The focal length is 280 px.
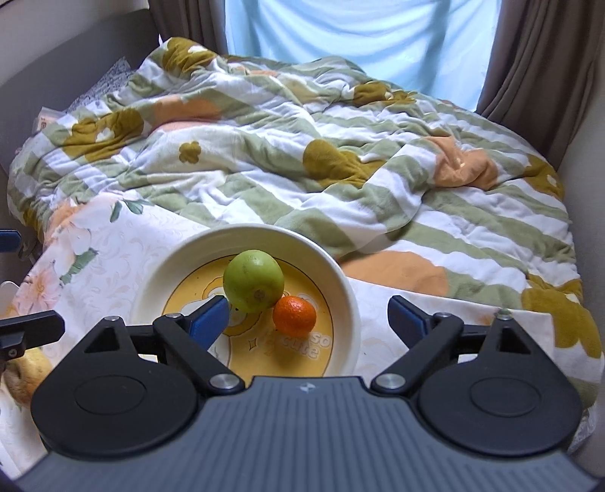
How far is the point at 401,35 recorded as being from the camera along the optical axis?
0.971 meters

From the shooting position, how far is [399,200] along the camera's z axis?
528 millimetres

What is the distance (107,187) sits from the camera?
0.624 metres

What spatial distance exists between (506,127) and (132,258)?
1.331m

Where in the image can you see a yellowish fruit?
(27, 366)

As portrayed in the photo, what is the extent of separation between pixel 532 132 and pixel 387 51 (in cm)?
74.3

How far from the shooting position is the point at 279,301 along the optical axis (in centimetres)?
22.1

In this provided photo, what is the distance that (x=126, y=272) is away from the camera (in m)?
0.271

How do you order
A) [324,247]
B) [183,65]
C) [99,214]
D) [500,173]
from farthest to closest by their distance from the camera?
[183,65] > [500,173] > [324,247] > [99,214]

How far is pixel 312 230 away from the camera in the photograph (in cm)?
46.6

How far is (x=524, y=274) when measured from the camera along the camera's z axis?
1.381ft

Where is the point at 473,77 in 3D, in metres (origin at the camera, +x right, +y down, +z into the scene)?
(0.761, -0.705, 0.976)

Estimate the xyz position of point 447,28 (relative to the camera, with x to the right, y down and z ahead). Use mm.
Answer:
(605, -874, 860)

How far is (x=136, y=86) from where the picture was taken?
2.689ft

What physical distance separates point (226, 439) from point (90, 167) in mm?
950

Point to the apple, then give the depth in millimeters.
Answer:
(254, 287), 217 millimeters

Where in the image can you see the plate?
(241,233)

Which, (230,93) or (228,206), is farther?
(230,93)

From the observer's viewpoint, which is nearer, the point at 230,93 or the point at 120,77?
the point at 230,93

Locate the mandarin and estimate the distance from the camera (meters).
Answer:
(293,316), 0.212 meters

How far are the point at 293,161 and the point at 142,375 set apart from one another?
604 millimetres
